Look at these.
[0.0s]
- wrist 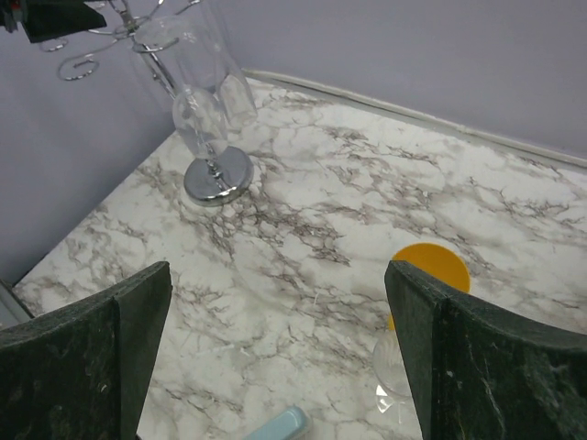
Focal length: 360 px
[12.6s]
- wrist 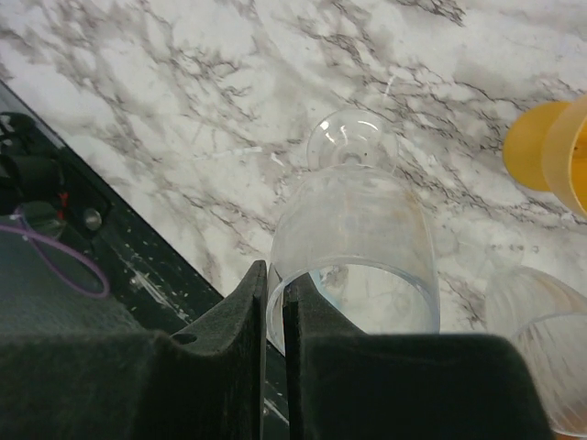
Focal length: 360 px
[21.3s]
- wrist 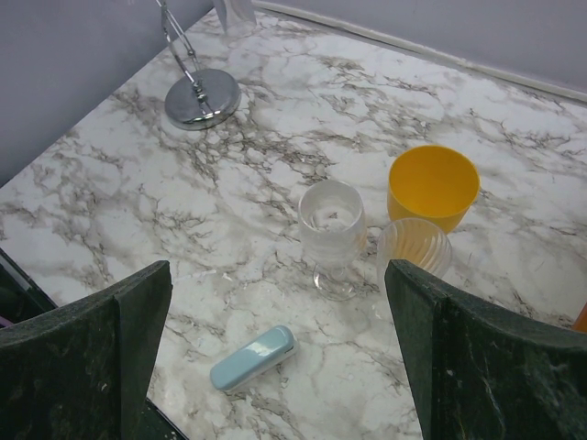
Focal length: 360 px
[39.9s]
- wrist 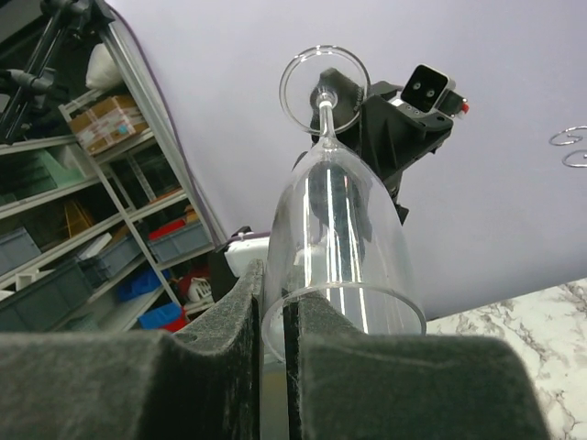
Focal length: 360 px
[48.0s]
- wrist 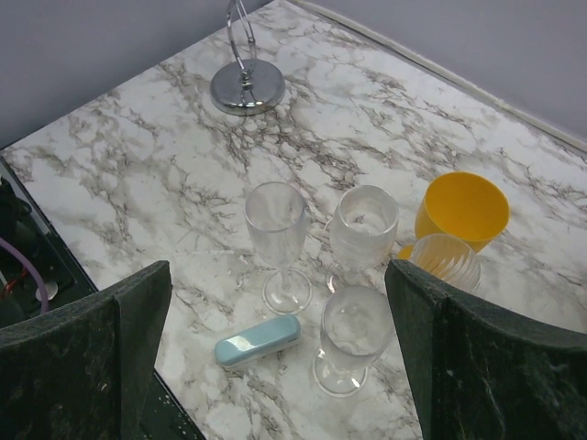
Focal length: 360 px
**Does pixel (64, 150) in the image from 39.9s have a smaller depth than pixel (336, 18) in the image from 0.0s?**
No

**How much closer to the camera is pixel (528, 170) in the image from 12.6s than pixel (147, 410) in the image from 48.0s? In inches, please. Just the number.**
4.6

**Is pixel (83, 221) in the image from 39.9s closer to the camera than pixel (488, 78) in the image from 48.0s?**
No

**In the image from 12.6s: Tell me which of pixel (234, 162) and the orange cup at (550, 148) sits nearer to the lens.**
orange cup at (550, 148)

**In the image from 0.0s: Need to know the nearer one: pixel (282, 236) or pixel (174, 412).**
pixel (174, 412)

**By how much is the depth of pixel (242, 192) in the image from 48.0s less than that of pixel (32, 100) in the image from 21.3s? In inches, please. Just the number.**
3.6

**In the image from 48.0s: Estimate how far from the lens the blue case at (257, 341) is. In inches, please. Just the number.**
16.4

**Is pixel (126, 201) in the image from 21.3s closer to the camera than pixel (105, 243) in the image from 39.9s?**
Yes

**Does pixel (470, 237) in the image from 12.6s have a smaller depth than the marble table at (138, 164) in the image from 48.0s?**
Yes

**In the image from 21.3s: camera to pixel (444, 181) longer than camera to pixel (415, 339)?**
Yes

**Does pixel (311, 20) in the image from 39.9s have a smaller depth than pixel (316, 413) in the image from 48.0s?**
No

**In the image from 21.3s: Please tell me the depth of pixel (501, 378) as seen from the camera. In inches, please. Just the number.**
2.7

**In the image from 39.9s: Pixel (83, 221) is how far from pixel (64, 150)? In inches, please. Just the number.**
18.7

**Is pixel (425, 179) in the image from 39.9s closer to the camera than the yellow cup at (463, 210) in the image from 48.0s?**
No

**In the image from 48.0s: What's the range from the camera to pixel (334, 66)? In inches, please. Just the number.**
29.1

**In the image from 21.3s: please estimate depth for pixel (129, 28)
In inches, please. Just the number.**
29.8

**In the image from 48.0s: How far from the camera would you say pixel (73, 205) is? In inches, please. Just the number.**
22.9

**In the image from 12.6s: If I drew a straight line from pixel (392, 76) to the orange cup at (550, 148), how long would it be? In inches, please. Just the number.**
6.9

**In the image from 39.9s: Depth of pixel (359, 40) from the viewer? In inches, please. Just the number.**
26.2

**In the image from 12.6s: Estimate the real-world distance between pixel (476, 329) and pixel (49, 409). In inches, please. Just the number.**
15.2

